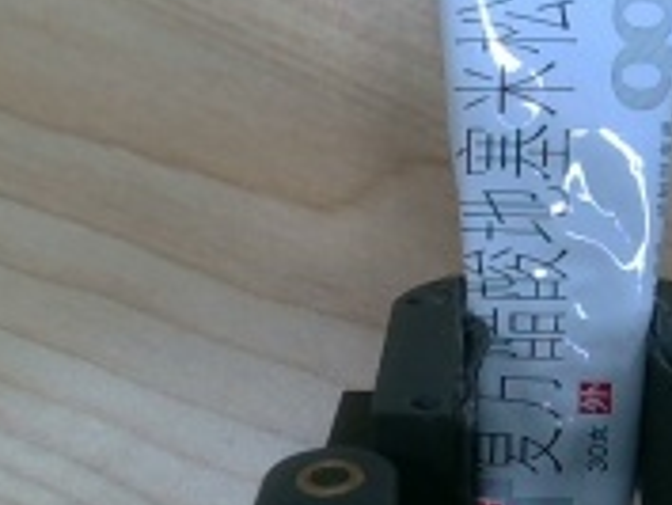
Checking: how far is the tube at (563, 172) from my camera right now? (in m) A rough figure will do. 0.07 meters.
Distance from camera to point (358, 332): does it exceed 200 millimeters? No.
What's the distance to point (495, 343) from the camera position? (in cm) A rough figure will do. 8 centimeters.
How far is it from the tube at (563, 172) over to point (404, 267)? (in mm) 44 millimeters.
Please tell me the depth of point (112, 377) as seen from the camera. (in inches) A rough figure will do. 5 inches.
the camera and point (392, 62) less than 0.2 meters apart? Yes.
